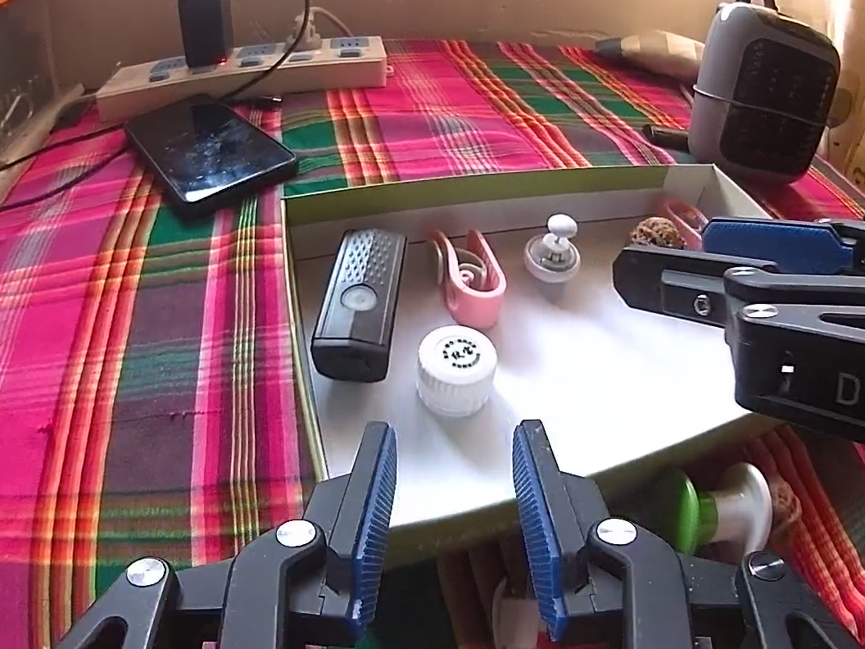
If the image were mistakenly rotated 180 degrees, which side of centre would the tray near column 632, row 392 land on, left or right? Left.
Should a rope on the tray near column 632, row 392 be pulled leftwards to centre it in the frame? Yes.
